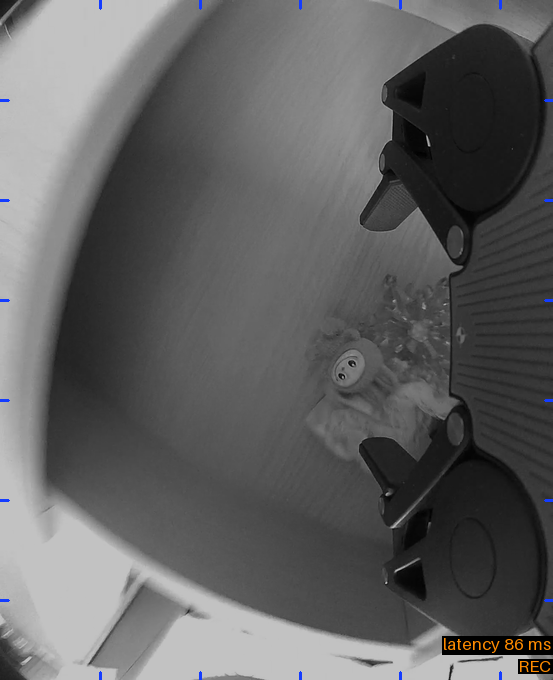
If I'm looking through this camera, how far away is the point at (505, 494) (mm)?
about 40 mm
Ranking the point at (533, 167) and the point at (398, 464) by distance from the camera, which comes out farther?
the point at (398, 464)
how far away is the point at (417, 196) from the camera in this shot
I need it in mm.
about 71 mm
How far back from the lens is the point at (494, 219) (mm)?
about 46 mm
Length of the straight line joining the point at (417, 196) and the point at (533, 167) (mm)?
about 37 mm
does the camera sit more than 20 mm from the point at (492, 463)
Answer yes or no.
yes
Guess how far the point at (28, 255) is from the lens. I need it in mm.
about 97 mm
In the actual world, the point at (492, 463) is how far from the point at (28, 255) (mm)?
about 163 mm
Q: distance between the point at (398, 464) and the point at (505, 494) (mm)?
about 65 mm
